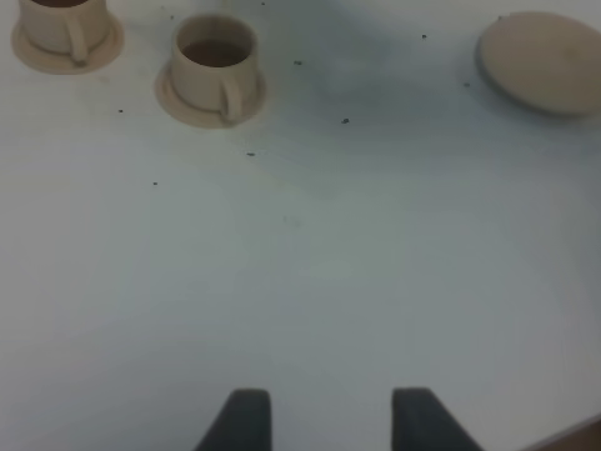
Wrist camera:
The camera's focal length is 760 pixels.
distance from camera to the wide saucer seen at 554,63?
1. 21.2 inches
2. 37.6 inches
1.
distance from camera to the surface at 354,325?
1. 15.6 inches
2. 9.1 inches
1.
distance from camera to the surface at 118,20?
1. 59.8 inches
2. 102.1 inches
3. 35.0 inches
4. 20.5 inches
4.
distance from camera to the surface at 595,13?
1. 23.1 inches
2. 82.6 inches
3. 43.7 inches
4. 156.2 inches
1.
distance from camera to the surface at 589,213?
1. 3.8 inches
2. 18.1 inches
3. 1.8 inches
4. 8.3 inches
2.
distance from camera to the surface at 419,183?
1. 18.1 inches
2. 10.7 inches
1.
